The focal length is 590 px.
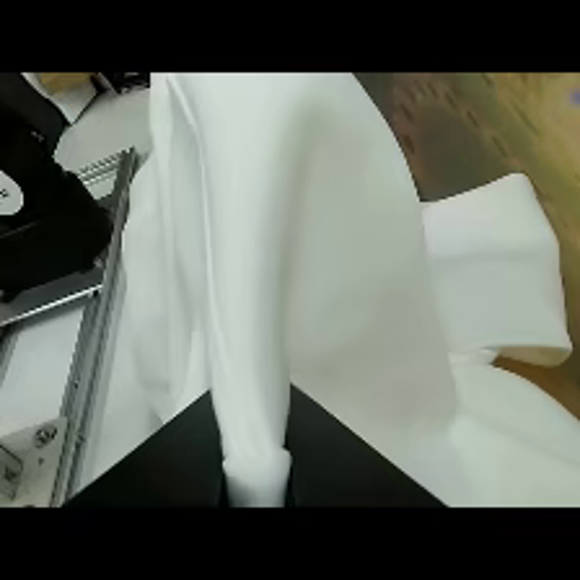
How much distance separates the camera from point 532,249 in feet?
1.381

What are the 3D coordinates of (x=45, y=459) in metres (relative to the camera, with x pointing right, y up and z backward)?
(-0.172, -0.115, -0.496)

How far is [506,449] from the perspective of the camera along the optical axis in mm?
303

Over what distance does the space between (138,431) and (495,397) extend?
28.3 centimetres

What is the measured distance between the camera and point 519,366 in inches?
14.22

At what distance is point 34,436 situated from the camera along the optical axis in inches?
20.41

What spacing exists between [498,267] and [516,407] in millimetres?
127

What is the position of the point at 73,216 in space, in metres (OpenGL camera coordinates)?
(-0.187, 0.111, -0.624)

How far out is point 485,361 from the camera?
13.99 inches

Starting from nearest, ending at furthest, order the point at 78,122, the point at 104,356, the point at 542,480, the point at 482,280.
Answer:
1. the point at 542,480
2. the point at 482,280
3. the point at 104,356
4. the point at 78,122

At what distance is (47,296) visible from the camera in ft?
2.191

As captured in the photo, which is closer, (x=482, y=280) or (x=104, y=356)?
(x=482, y=280)

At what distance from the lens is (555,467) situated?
0.982ft

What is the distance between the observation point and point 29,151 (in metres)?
0.557

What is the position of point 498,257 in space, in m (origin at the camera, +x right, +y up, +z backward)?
(0.176, 0.046, -0.423)

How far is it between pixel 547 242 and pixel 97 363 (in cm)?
40.7

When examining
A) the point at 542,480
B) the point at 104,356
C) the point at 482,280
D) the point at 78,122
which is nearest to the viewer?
the point at 542,480

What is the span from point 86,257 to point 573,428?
50.7cm

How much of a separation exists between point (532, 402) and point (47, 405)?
42.3 cm

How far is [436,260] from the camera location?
0.423 metres

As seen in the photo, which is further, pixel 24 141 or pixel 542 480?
pixel 24 141

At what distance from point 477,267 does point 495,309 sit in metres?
0.044

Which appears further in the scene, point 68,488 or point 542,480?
point 68,488
